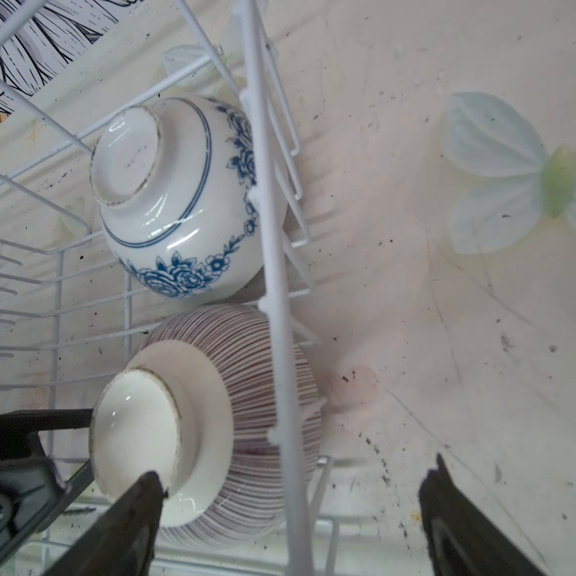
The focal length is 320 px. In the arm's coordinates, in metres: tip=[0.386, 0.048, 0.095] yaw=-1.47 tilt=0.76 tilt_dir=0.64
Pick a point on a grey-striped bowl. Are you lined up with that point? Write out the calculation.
Grey-striped bowl: pixel (238, 428)
Spot straight below the gripper: (358, 433)
Error right in the image ≈ -0.029 m
Error up in the image ≈ 0.012 m
Image right, in the arm's axes = (cos(yaw), sin(yaw)) = (cos(-1.47), sin(-1.47)) = (0.101, -0.995)
Image up, in the arm's axes = (-sin(yaw), cos(yaw)) = (0.995, 0.101)
Move = error right × image right + error up × image up = -0.029 × (0.101, -0.995) + 0.012 × (0.995, 0.101) = (0.009, 0.030) m
Goal = tip + move = (0.386, 0.048) + (0.009, 0.030) = (0.395, 0.078) m
Distance to move = √(0.009² + 0.030²) = 0.031 m
Lined up (within 0.02 m)? 0.031 ≥ 0.02, so no
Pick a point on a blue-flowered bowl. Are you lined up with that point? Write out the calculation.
Blue-flowered bowl: pixel (183, 199)
Spot straight below the gripper: (358, 433)
Error right in the image ≈ -0.058 m
Error up in the image ≈ 0.103 m
Image right, in the arm's axes = (cos(yaw), sin(yaw)) = (cos(-1.47), sin(-1.47)) = (0.101, -0.995)
Image up, in the arm's axes = (-sin(yaw), cos(yaw)) = (0.995, 0.101)
Move = error right × image right + error up × image up = -0.058 × (0.101, -0.995) + 0.103 × (0.995, 0.101) = (0.097, 0.068) m
Goal = tip + move = (0.386, 0.048) + (0.097, 0.068) = (0.483, 0.116) m
Distance to move = √(0.097² + 0.068²) = 0.118 m
Lined up (within 0.02 m)? 0.118 ≥ 0.02, so no
